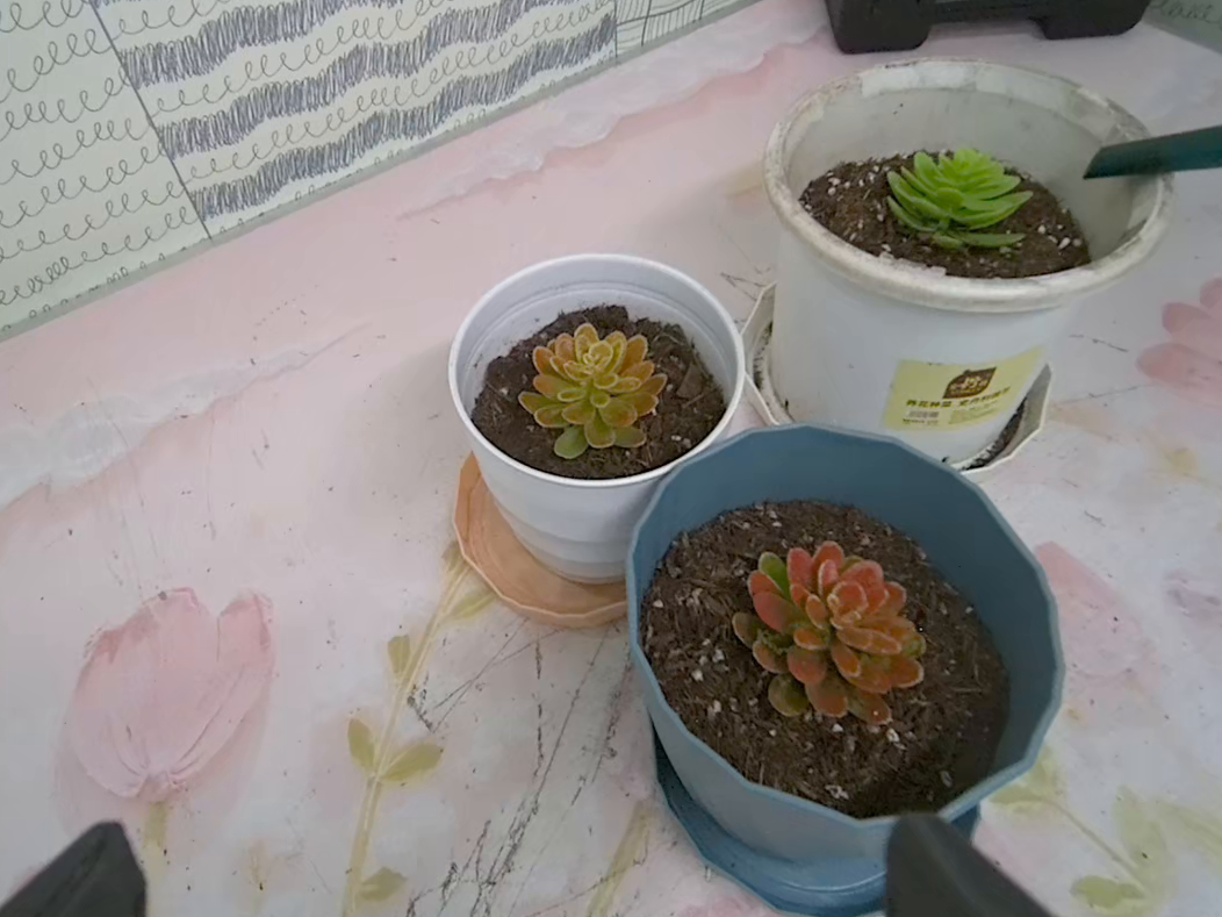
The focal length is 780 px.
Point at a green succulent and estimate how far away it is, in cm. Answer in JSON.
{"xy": [958, 193], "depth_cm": 36.8}
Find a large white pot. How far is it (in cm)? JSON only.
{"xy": [904, 348], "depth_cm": 35.0}
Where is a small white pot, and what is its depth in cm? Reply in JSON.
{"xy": [570, 517], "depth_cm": 33.0}
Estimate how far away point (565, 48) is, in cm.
72.2
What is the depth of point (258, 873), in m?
0.35
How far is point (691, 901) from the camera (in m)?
0.32
